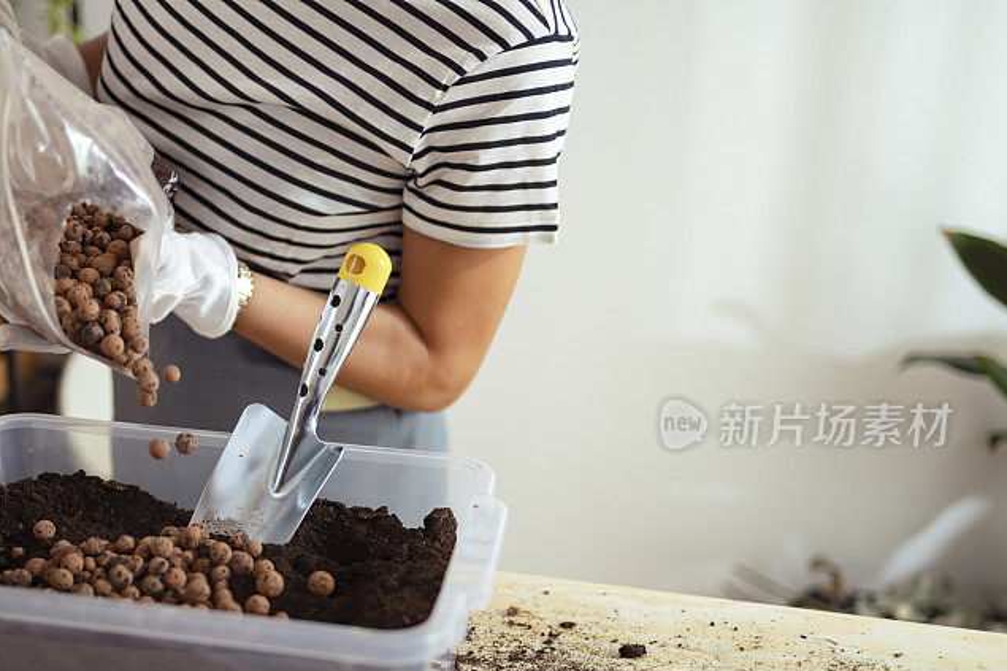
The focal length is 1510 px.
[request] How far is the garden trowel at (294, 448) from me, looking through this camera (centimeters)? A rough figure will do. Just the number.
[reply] 113
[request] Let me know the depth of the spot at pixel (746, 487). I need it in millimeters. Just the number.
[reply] 2108
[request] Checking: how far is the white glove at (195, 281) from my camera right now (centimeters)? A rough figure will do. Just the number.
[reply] 118
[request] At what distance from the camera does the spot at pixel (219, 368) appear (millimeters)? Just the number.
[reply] 1367
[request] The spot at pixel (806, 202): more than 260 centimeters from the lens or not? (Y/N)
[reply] N
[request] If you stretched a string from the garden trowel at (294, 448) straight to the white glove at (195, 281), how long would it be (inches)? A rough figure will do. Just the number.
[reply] 6
